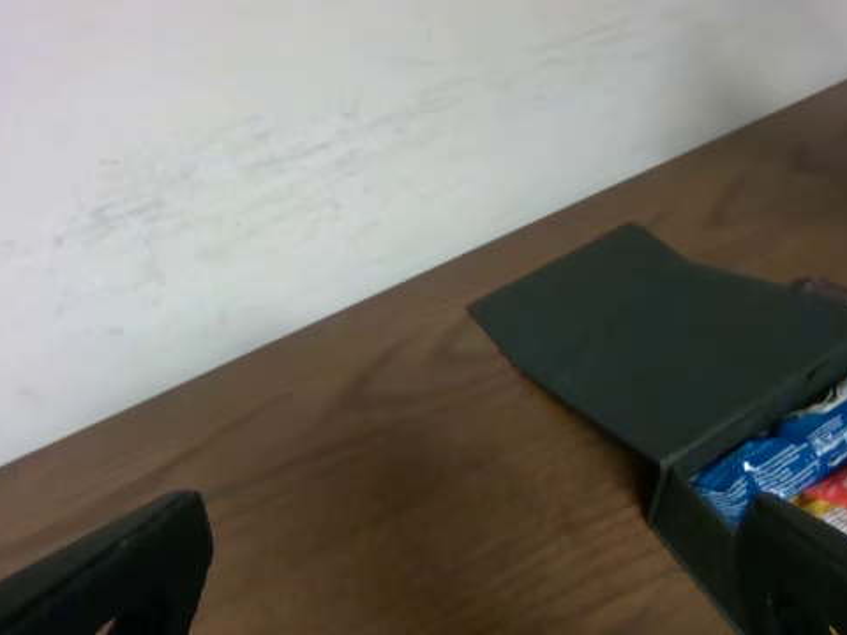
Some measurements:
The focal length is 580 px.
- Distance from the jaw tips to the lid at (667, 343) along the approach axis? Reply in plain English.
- Around 316 millimeters to go.
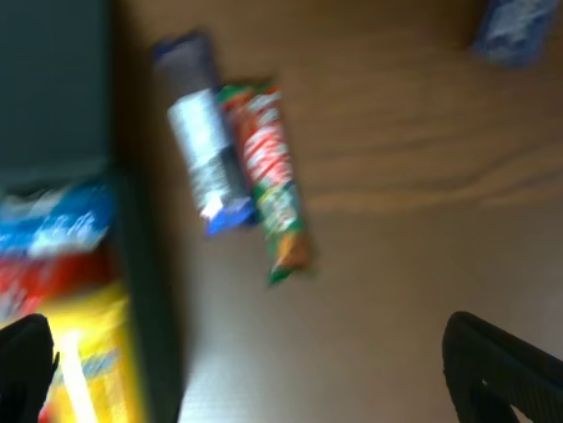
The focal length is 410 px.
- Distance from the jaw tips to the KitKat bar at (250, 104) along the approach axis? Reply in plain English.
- Around 211 millimeters to go.
